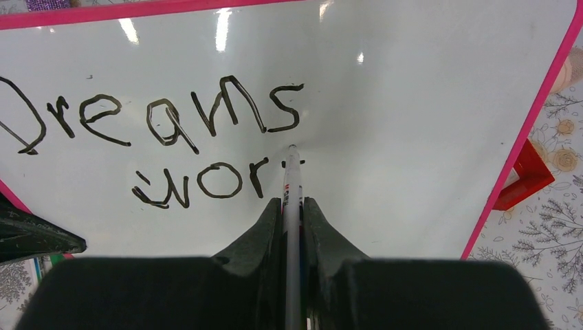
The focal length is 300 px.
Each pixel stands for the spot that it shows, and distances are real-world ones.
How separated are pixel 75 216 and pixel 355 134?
0.693 ft

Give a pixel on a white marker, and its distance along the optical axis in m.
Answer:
(291,179), 0.154 m

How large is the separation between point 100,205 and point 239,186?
10.3 centimetres

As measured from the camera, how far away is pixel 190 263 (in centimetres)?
3.4

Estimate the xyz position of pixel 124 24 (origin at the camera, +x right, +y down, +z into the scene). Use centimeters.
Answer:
(-8.1, -6.8, 14.0)

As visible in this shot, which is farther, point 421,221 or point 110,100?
point 421,221

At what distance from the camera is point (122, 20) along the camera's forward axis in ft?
0.455

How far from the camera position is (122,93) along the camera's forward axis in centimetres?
16.1

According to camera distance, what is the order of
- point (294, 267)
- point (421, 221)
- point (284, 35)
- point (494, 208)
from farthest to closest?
point (494, 208) → point (421, 221) → point (284, 35) → point (294, 267)

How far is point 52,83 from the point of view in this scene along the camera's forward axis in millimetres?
156

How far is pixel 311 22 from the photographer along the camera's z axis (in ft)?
0.469

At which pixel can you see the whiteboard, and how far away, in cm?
[412, 103], 17.2 cm

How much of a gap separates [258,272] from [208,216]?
17.4cm

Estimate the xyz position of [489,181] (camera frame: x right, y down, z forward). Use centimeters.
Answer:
(14.2, 0.9, 21.5)

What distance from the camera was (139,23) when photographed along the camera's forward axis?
140mm

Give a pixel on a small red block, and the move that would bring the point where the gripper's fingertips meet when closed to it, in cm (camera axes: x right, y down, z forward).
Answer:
(526, 175), offset (26.4, -1.0, 18.5)

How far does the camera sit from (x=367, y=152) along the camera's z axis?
0.193 metres

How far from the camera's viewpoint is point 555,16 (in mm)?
147

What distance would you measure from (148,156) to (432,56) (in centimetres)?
17.6

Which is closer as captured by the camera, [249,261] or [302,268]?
[249,261]
